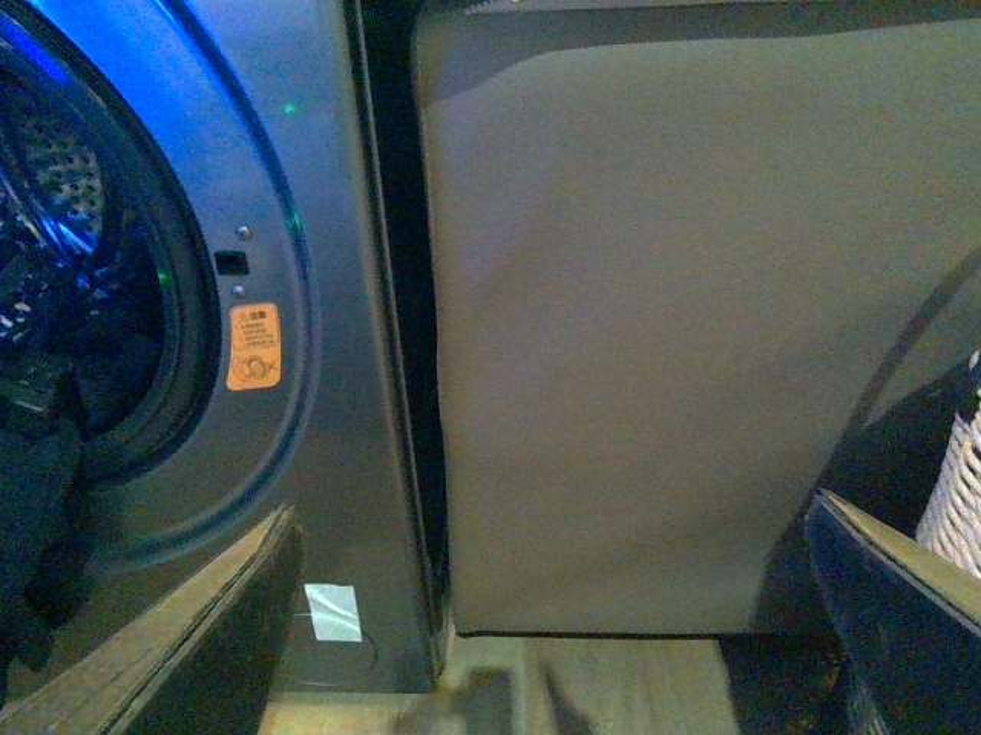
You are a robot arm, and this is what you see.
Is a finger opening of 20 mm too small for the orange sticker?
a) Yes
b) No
a
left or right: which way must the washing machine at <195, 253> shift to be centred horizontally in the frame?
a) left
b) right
b
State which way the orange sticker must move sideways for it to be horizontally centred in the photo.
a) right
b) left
a
